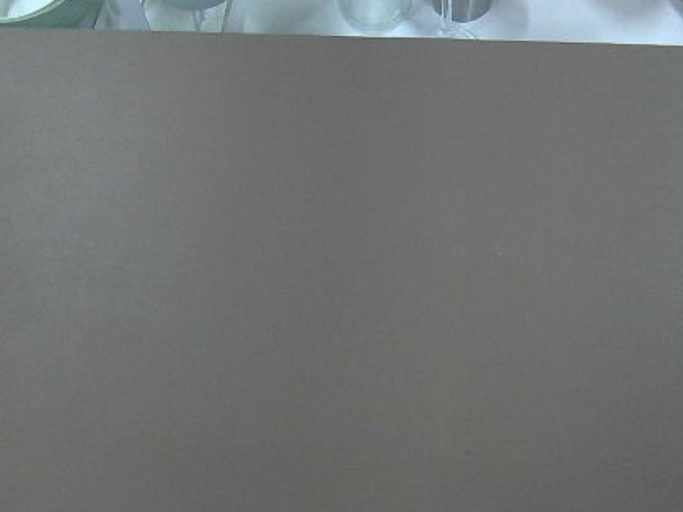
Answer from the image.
Taking depth into account, the spot at pixel x=229, y=121 and the spot at pixel x=129, y=416 are 22.7 centimeters apart.
The distance from the spot at pixel x=163, y=132 to the spot at pixel x=10, y=168 is 11.3 centimeters.
From the camera's viewpoint, the closer of the spot at pixel x=39, y=437 and the spot at pixel x=499, y=116 is the spot at pixel x=39, y=437.
A straight line from the spot at pixel x=215, y=369 to the spot at pixel x=39, y=437 would be 11.3 centimeters long.
